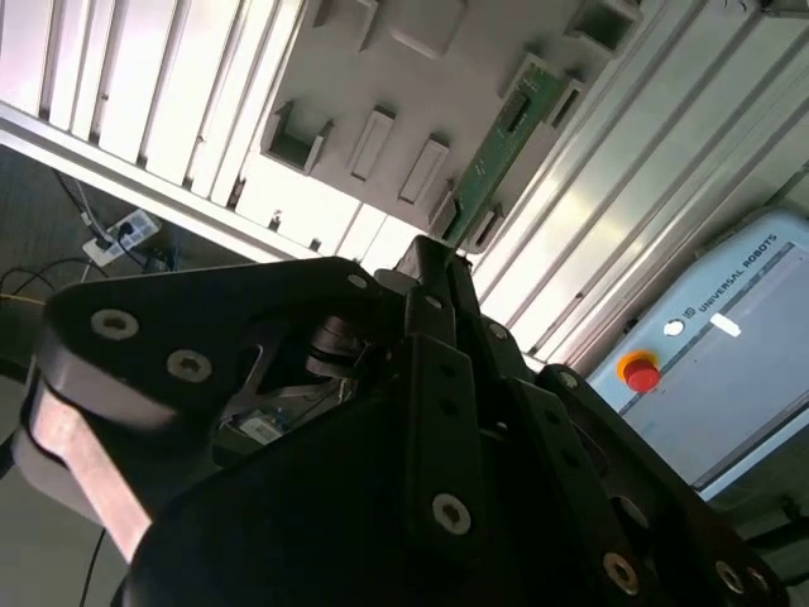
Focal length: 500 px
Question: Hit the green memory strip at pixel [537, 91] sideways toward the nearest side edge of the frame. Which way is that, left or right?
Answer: Right

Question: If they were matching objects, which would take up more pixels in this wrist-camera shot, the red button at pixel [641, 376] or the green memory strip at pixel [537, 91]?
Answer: The green memory strip

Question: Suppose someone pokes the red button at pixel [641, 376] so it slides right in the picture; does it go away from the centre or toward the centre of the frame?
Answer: Away from the centre

